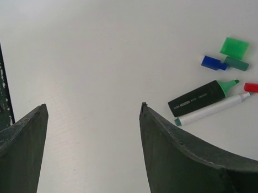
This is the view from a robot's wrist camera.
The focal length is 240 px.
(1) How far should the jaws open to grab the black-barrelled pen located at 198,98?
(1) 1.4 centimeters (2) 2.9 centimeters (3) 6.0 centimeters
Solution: (2)
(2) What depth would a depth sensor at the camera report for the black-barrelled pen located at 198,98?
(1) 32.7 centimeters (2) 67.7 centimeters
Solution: (1)
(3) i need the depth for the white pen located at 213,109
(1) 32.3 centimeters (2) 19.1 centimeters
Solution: (1)
